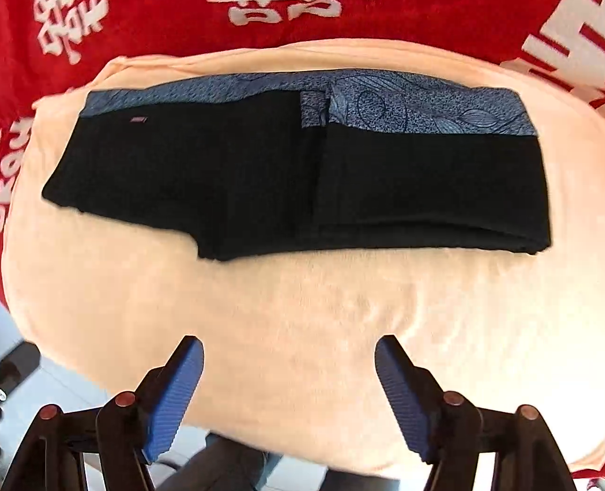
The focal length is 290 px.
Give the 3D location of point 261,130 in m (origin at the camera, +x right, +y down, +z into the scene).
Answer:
(-0.039, -0.112, 0.266)

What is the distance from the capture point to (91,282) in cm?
30.1

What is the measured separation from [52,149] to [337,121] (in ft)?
1.605

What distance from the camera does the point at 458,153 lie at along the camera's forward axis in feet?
0.658

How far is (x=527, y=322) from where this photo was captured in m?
0.204

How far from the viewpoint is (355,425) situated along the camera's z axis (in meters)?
0.232

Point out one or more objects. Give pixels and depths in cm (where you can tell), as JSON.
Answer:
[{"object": "table", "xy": [154, 1]}, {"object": "towel", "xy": [343, 321], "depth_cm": 23.8}]

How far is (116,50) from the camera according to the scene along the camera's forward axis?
0.300 meters

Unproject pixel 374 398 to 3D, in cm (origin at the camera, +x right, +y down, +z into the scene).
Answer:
(6.5, 13.3, 22.6)

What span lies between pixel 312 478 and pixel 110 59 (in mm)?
1159

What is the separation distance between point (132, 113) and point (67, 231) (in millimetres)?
191

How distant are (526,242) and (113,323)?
436 mm

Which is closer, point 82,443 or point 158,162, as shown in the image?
point 82,443

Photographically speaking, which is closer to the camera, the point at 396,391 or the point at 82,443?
the point at 82,443

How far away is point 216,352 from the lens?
0.265 metres

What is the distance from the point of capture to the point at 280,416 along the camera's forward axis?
0.816ft

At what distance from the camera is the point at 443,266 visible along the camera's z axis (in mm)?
227

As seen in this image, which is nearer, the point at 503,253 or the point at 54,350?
the point at 503,253
